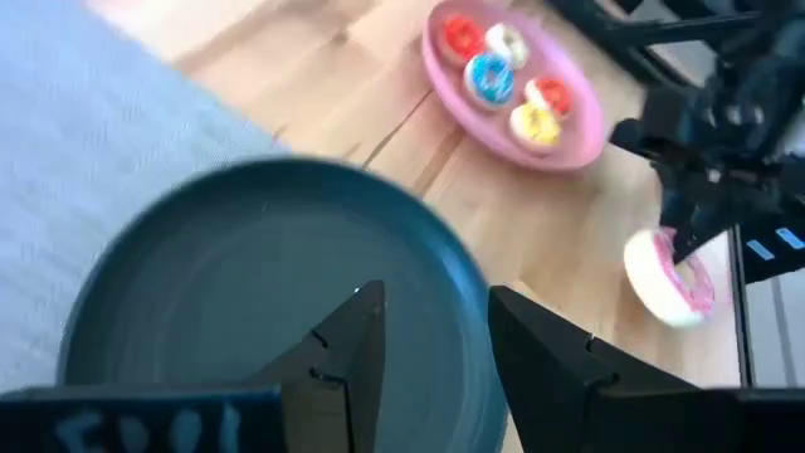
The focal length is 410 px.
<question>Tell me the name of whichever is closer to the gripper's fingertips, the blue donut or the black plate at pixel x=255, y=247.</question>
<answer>The black plate</answer>
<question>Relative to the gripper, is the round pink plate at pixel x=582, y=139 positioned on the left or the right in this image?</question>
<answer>Right</answer>
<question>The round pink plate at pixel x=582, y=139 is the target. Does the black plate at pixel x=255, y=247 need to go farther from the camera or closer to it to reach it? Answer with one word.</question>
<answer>Farther</answer>
